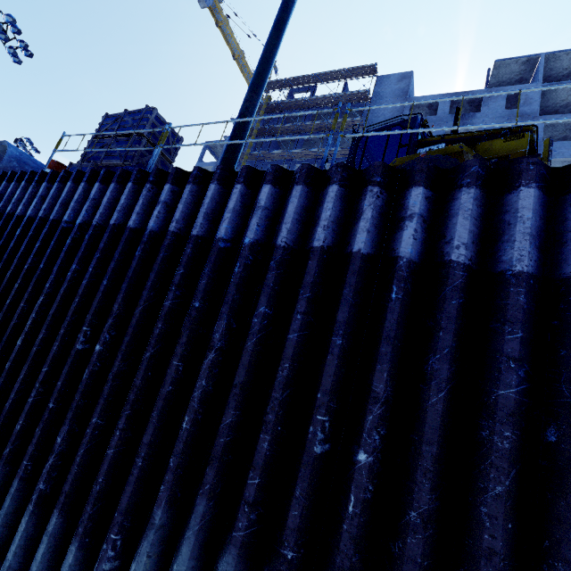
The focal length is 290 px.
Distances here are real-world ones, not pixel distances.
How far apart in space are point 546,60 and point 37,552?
46.6 meters

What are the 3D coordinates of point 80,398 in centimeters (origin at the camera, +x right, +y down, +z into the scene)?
(-298, 164, 415)

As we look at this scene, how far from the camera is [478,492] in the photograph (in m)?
2.30

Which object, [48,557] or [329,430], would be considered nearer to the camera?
[329,430]

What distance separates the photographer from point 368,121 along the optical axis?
3344 centimetres

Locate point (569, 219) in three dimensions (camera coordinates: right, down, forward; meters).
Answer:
(2.68, -0.63, 2.70)

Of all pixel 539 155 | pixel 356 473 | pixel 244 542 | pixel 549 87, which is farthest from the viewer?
pixel 539 155

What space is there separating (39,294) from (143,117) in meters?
5.29

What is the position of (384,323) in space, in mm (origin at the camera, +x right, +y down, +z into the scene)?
(1016, 391, 2941)

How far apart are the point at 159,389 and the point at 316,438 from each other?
2260 millimetres

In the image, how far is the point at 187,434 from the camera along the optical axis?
335cm

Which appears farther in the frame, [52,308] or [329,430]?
[52,308]

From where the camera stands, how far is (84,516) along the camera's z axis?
3498 millimetres

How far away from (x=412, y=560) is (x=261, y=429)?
1622 millimetres

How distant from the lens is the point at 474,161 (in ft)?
10.2

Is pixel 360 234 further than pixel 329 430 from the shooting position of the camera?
Yes

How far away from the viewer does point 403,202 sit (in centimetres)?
334

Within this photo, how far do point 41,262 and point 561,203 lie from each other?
26.4 ft

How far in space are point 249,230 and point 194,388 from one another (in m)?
2.18

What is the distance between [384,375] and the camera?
2779mm

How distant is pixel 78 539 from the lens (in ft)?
11.2

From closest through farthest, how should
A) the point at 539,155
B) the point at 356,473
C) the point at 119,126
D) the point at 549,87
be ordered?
1. the point at 356,473
2. the point at 549,87
3. the point at 539,155
4. the point at 119,126

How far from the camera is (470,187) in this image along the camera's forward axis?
3043mm
